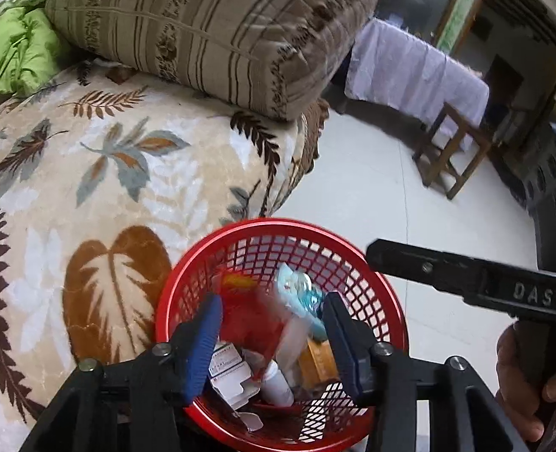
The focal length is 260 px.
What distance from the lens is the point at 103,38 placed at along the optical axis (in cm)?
36.8

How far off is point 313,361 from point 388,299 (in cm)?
9.3

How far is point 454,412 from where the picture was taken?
0.142 feet

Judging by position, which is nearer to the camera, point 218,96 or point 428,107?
point 218,96

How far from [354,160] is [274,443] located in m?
1.324

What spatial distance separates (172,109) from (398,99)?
5.452ft

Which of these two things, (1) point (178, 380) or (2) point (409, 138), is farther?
(2) point (409, 138)

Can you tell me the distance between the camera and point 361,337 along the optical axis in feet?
0.269

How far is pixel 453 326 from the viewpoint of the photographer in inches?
29.22

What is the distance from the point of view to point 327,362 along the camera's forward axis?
230 millimetres

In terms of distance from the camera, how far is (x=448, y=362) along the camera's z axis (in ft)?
0.203

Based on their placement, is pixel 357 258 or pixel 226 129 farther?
pixel 226 129

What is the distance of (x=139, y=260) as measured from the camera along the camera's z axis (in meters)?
0.195

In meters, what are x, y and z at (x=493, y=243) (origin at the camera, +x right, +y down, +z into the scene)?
(1.356, 0.101, 1.213)

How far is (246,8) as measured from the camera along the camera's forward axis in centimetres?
27.2

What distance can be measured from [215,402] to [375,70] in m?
1.833

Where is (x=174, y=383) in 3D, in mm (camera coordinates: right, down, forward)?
(-29, 45, 60)
